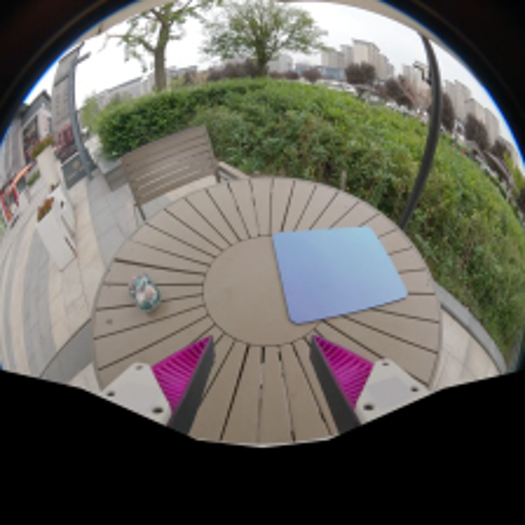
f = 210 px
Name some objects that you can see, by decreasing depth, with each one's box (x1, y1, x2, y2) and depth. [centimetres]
brown wooden chair: [122, 127, 220, 220], 85.1 cm
blue mouse pad: [272, 227, 408, 323], 39.8 cm
small teal figurine: [129, 274, 162, 312], 35.4 cm

